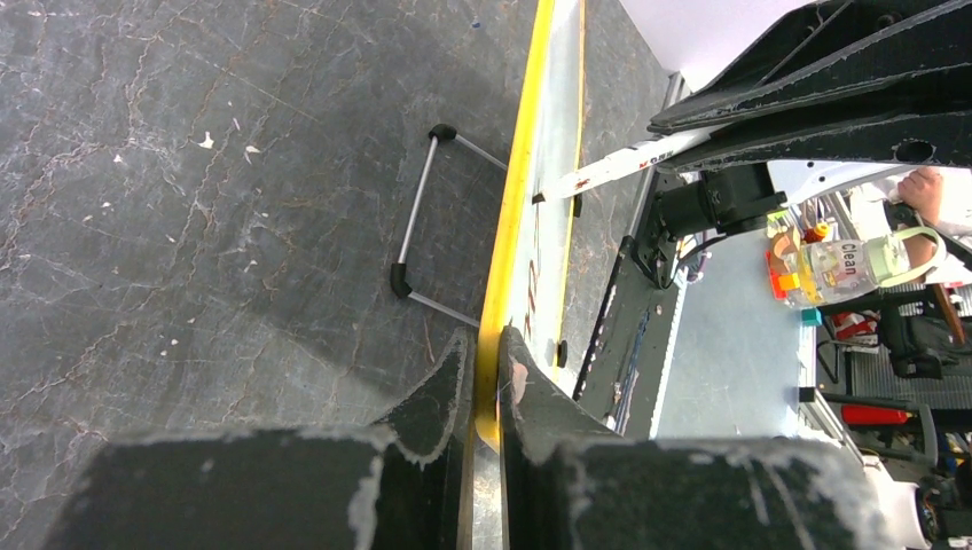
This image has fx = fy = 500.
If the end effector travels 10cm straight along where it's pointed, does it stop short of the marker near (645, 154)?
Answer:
no
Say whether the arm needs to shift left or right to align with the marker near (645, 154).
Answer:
right
